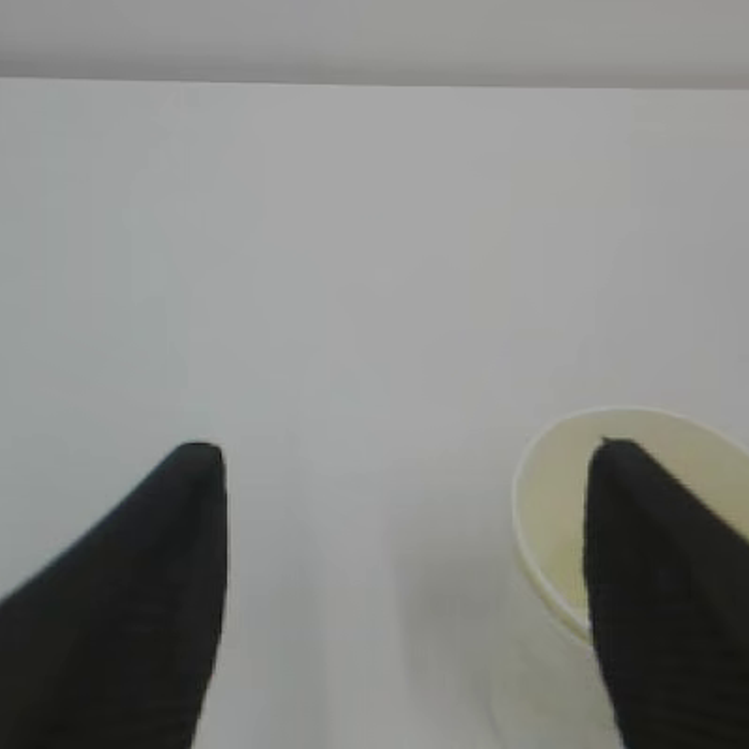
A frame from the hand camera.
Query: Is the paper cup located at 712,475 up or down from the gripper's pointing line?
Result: down
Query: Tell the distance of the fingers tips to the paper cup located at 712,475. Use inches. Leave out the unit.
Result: 5.8
